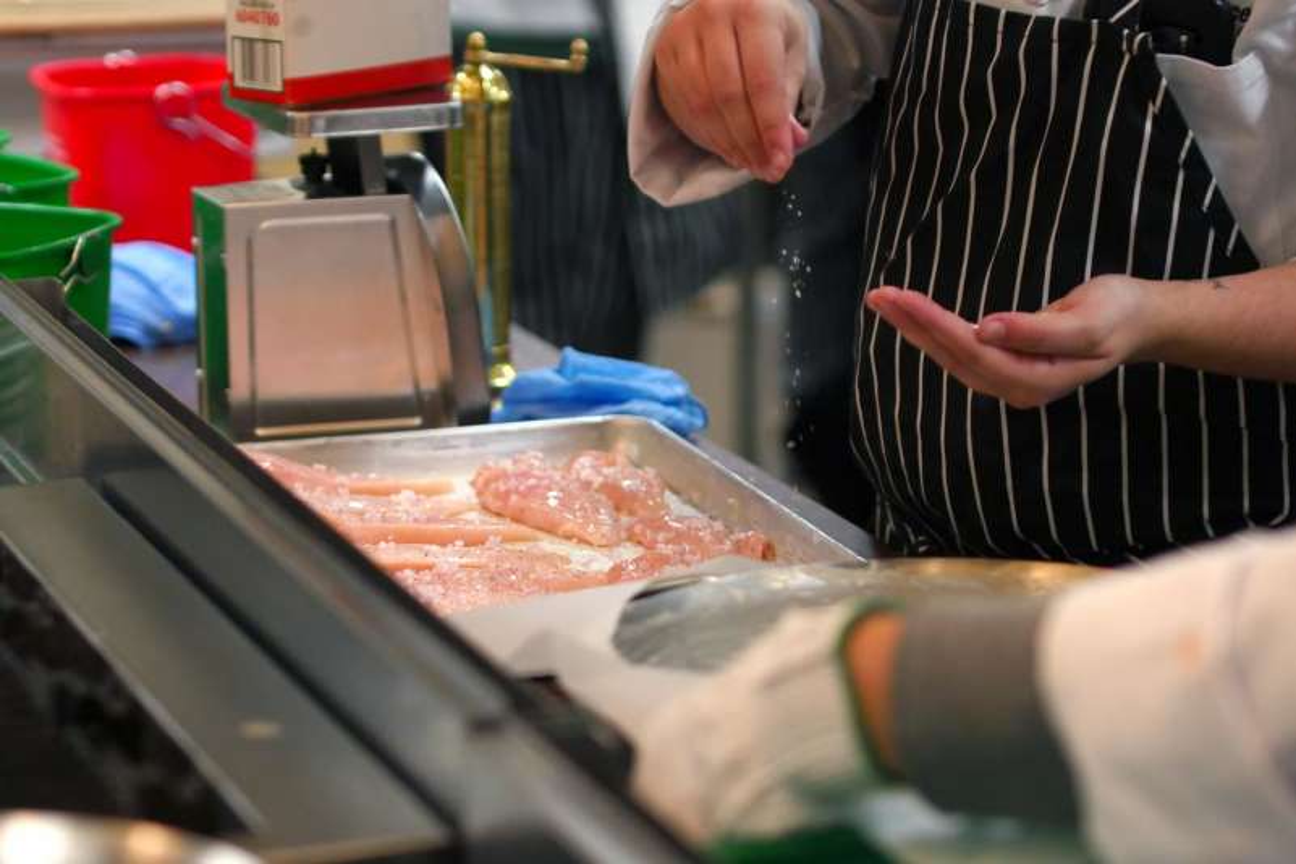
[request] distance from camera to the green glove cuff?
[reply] 4 ft
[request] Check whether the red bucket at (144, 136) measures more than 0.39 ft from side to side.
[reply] yes
